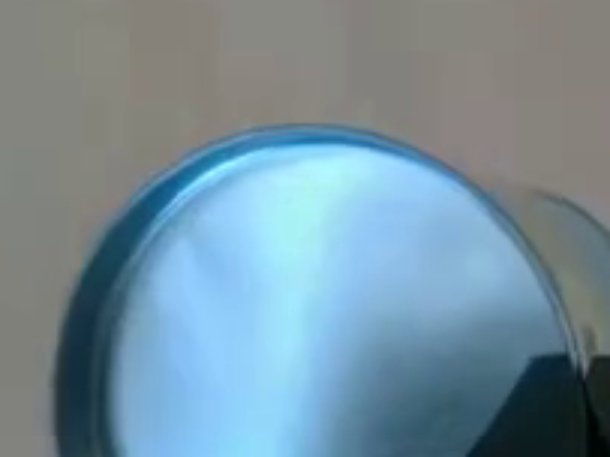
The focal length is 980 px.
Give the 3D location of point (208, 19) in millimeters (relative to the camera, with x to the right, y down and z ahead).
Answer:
(-30, -68, 330)

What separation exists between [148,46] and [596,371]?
256 millimetres

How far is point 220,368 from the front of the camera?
11.5 centimetres

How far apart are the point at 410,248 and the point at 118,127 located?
23.1cm

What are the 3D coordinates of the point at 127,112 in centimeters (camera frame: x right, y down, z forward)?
(-5.5, -3.7, 32.9)

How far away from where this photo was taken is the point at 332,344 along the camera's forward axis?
0.371 ft

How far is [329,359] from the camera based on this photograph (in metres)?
0.113

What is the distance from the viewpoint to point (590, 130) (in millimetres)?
331

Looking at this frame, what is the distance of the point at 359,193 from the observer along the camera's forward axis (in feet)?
0.370

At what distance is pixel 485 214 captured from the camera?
0.365 feet

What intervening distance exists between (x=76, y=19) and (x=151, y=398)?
0.774ft

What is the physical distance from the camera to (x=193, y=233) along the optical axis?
116 millimetres

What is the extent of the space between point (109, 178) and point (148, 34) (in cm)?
4.9

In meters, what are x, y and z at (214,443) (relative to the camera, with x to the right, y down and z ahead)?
(-0.010, 0.025, 0.115)

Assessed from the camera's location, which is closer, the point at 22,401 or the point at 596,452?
the point at 596,452

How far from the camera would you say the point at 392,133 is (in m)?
0.330

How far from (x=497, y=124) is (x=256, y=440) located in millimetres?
237

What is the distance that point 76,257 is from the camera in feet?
1.078

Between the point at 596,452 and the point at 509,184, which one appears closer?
the point at 596,452
